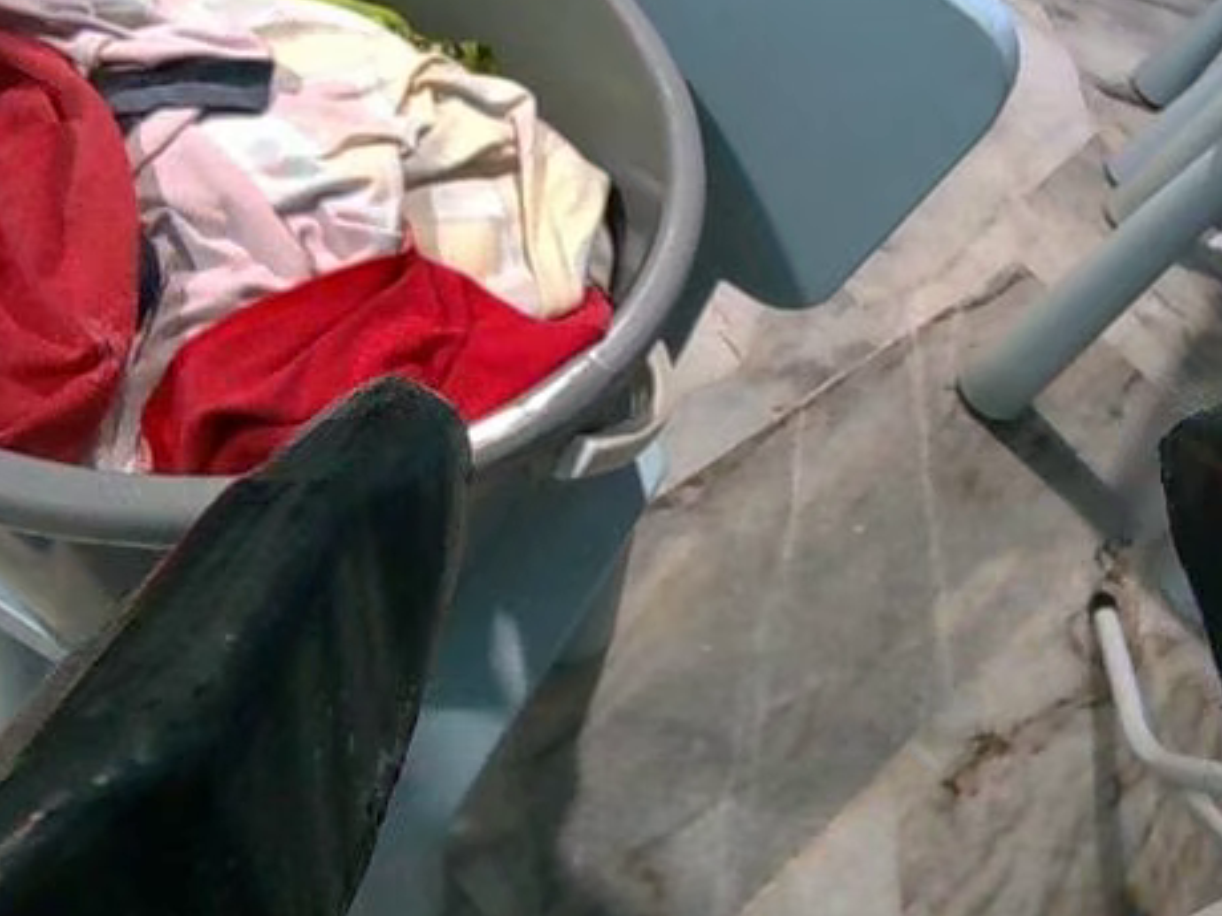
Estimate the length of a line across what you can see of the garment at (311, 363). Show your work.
True size ≈ 15.1 cm
Opposite edges: (152, 399), (603, 298)
Apparent size = √((603 - 152)² + (399 - 298)²) = 462 px
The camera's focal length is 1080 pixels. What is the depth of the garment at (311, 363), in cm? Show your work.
Distance = focal length × true size / apparent size = 1080 × 15.1 / 462 = 35.3 cm
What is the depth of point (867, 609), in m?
1.053
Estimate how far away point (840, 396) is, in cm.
118.9
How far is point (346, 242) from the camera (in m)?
0.352
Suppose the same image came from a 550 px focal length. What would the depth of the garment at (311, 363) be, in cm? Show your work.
Distance = focal length × true size / apparent size = 550 × 15.1 / 462 = 18.0 cm
